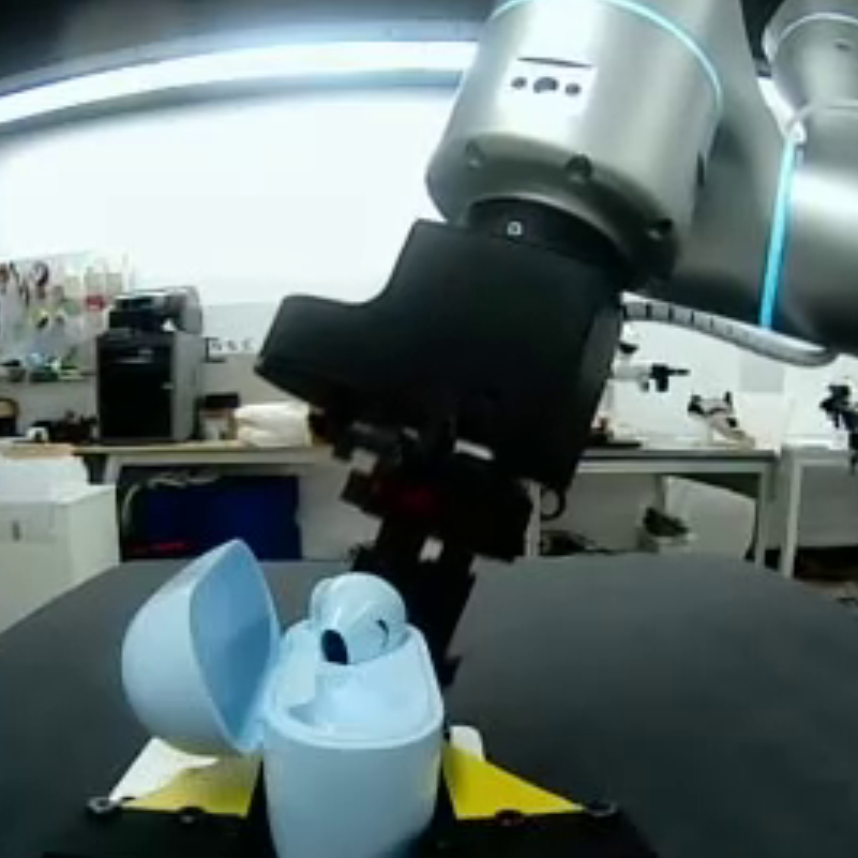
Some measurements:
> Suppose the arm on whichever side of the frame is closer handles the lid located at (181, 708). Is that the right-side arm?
no
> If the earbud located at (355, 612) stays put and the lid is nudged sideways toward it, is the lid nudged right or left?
right
